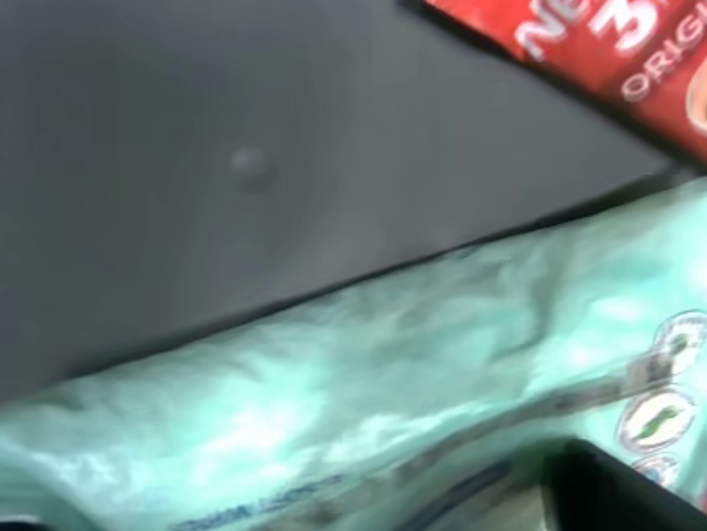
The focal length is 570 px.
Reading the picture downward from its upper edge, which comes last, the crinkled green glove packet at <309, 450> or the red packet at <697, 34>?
The crinkled green glove packet
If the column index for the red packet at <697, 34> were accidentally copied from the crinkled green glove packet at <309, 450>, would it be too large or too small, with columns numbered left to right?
Too small
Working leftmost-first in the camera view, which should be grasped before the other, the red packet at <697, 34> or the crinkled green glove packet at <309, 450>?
The crinkled green glove packet
